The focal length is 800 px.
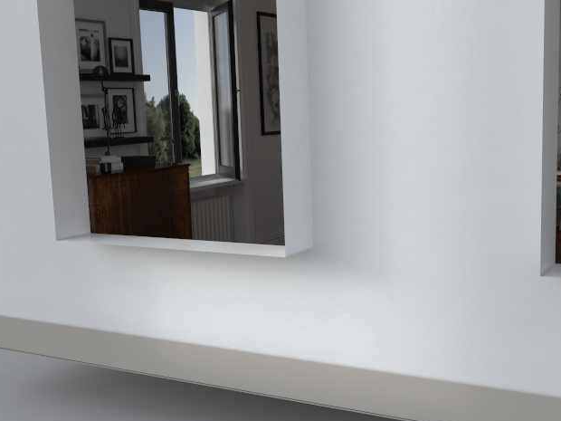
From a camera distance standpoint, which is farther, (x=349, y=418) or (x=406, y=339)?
(x=349, y=418)

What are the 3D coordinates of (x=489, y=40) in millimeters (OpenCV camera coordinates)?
(972, -788, 3741)

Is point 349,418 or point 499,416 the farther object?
point 349,418

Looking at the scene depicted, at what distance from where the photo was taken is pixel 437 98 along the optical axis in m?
3.91

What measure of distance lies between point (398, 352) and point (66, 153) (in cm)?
238

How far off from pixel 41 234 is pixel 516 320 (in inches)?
126

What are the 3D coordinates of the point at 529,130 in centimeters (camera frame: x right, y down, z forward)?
(115, -37, 370)

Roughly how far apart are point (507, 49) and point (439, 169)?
2.12 feet

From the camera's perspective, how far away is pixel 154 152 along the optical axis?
296 inches

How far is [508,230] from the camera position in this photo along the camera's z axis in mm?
3809

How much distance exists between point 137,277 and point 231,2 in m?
3.65

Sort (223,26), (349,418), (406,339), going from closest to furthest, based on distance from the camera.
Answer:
(406,339)
(349,418)
(223,26)

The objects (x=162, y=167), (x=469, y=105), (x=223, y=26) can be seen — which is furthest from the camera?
(x=223, y=26)

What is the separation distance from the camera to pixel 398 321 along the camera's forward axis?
416 centimetres

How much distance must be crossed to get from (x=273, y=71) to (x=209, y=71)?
2.55 ft

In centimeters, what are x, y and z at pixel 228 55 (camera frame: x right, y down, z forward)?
(-51, -150, 785)

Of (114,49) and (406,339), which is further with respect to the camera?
(114,49)

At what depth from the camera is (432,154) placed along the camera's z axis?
3.95m

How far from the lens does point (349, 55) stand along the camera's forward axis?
4113mm

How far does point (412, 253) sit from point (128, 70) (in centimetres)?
374

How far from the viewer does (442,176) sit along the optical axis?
394 centimetres

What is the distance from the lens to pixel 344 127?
418 centimetres

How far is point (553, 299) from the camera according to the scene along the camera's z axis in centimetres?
374
